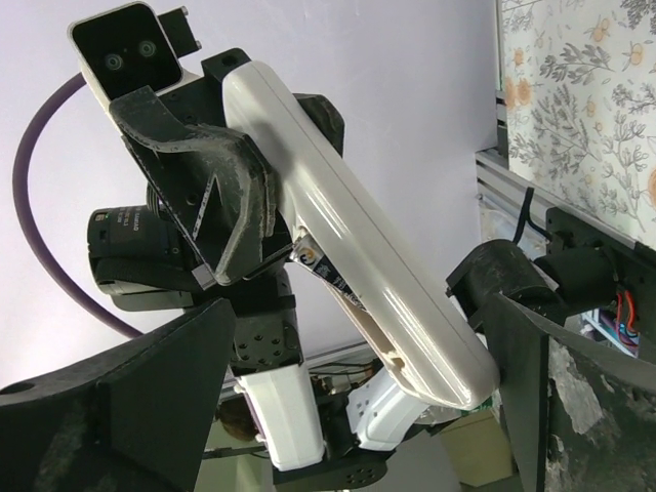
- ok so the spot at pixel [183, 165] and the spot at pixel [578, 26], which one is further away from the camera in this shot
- The spot at pixel [578, 26].
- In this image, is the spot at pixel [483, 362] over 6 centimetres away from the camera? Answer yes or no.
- Yes.
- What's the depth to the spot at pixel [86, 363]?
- 9.5 centimetres.
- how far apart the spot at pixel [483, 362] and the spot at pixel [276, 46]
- 54.6 centimetres.
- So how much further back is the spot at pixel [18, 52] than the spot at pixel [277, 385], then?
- 17.3 centimetres.
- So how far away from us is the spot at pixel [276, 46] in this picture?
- 57.5 centimetres.
